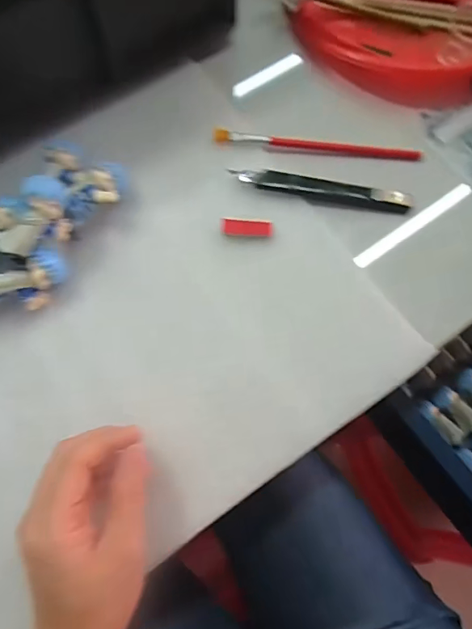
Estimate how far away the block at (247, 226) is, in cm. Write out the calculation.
Edges: (221, 227), (272, 230)
Real size across the line of sight ≈ 3.9 cm
Size in pixels = sqrt((272 - 221)^2 + (230 - 227)^2) = 51 px
Focal length ≈ 460 px
Distance = focal length * real size / size in pixels = 460 * 3.9 / 51 = 35.2 cm
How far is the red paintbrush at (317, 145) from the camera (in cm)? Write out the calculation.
Edges: (213, 135), (422, 158)
Real size across the line of sight ≈ 17.0 cm
Size in pixels = sqrt((422 - 213)^2 + (158 - 135)^2) = 210 px
Distance = focal length * real size / size in pixels = 460 * 17.0 / 210 = 37.2 cm
